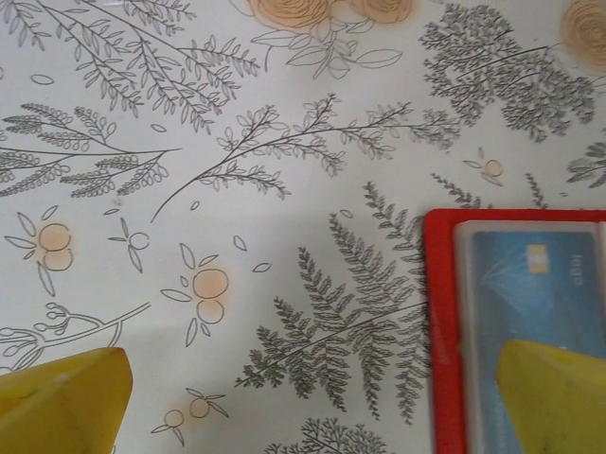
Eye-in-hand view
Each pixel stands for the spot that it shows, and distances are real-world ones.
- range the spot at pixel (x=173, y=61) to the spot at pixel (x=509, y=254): 15 centimeters
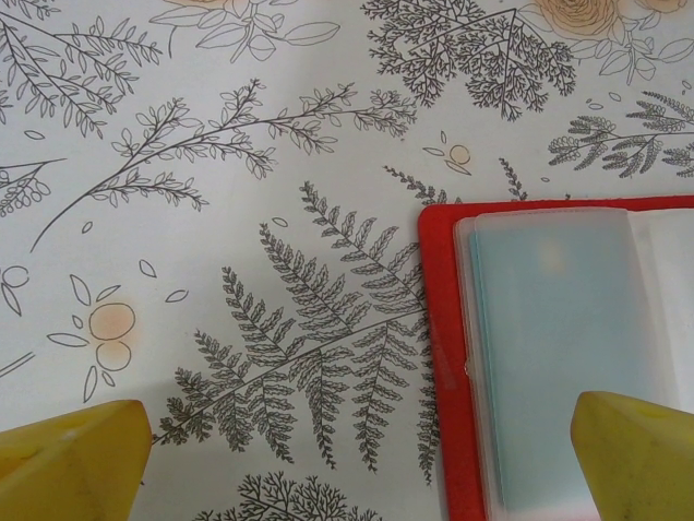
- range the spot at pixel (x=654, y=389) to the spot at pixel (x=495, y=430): 6 centimeters
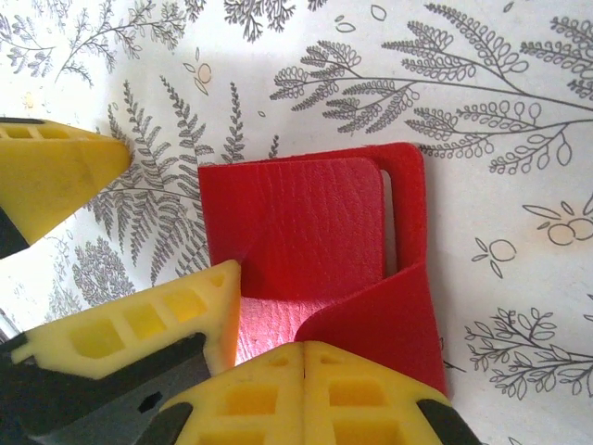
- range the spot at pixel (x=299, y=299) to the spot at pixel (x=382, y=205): 4 centimeters
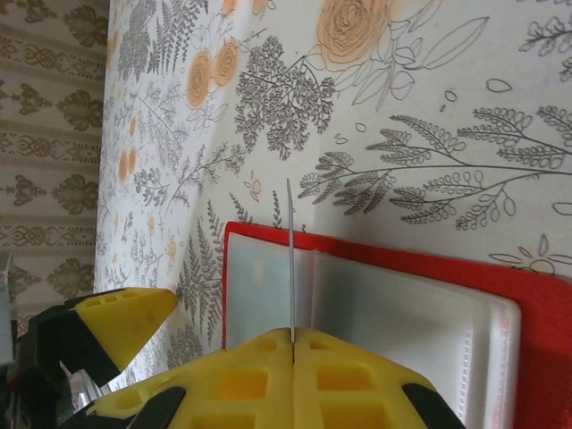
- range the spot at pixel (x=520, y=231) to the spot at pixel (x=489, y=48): 5 centimeters
